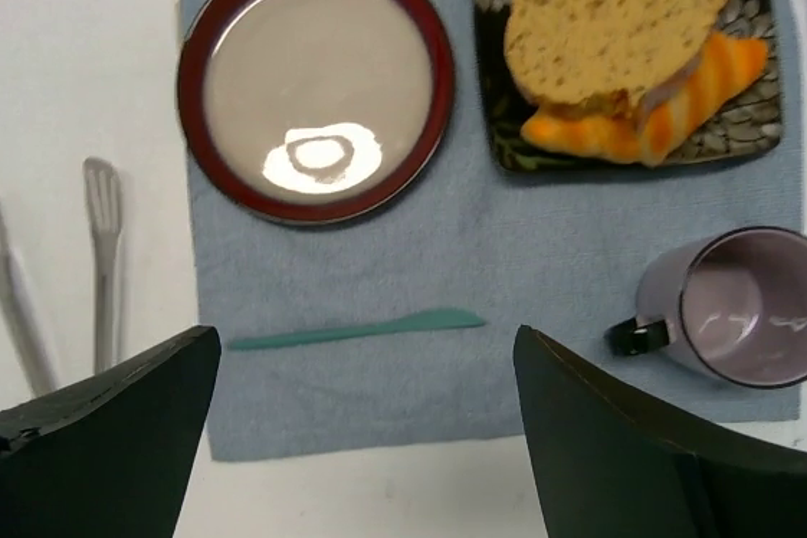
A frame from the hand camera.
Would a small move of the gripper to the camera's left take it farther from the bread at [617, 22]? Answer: yes
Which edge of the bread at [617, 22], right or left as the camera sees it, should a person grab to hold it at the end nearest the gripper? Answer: left
